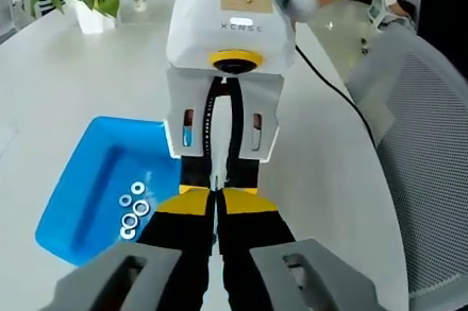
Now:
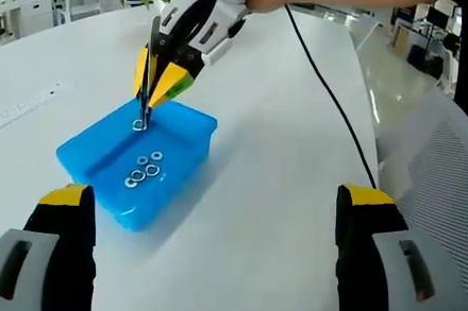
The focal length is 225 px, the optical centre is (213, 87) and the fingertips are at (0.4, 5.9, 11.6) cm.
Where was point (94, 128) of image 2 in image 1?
[62, 185]
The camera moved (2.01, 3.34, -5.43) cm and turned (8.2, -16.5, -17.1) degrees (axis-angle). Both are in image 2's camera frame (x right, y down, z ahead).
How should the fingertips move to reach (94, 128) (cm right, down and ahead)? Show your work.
Match in image 1: (62, 185)
Lens distortion: too large to triangulate
Estimated depth ≈ 24.3 cm
Right of the camera ≈ -14.6 cm
Down from the camera ≈ 5.1 cm
From the fingertips = (right, down, depth) - fingertips = (-14.6, 5.1, 24.3) - (0.4, 5.9, 11.6) = (-15.0, -0.8, 12.7) cm
Would closing now pinch that exact spot? no
